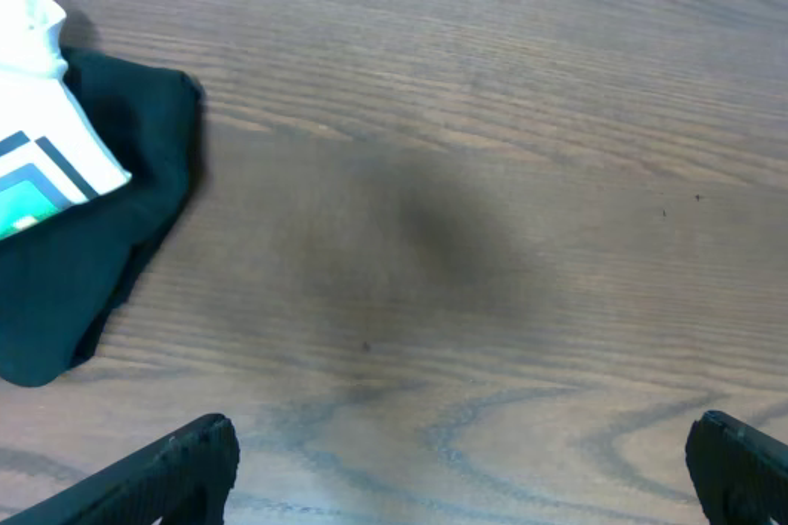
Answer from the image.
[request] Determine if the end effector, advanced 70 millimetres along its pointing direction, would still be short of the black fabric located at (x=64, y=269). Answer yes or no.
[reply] yes
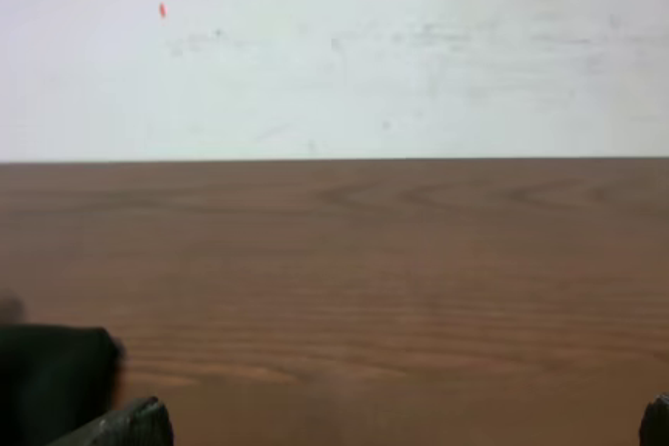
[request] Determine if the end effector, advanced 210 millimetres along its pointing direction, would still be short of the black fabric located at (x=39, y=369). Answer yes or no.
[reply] no
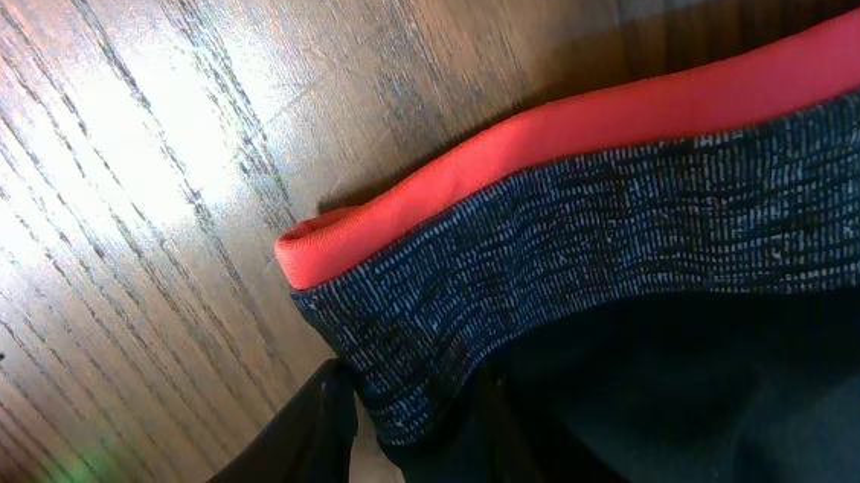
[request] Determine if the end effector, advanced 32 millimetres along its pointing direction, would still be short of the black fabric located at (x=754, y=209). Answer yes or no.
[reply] no
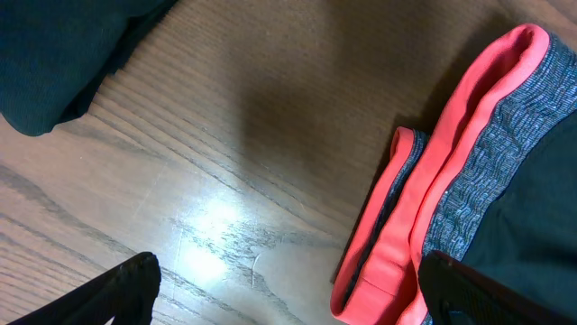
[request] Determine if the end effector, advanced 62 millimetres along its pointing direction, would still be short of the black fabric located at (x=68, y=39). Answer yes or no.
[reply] yes
